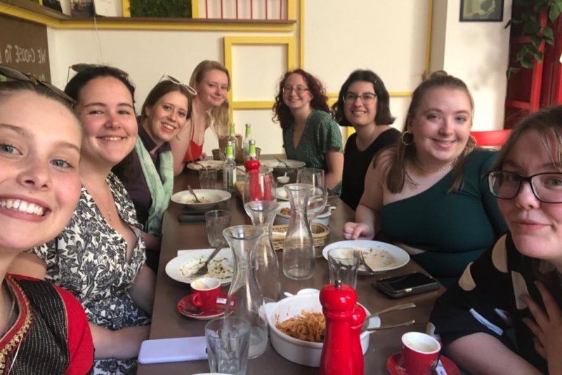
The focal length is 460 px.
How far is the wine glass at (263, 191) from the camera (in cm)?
180.9
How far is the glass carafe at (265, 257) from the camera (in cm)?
115.3
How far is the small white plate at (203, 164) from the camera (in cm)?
302.3
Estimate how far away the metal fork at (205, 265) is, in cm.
136.8
